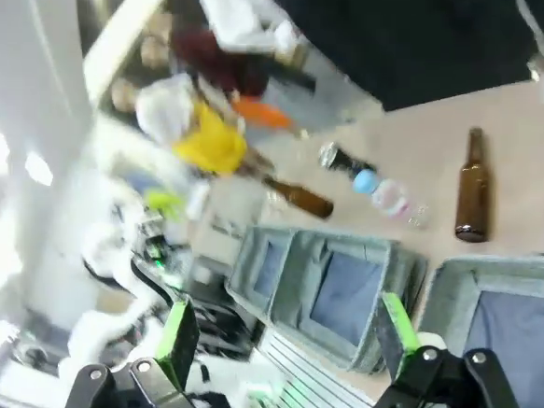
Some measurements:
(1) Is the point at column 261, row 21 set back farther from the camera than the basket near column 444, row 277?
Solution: yes
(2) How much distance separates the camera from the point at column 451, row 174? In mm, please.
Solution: 552 mm
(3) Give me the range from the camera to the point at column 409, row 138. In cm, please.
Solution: 68.6 cm
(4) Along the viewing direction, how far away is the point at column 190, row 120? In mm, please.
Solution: 2541 mm
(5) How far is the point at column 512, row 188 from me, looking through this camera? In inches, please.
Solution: 16.8 in
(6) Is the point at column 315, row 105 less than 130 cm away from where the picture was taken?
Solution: no
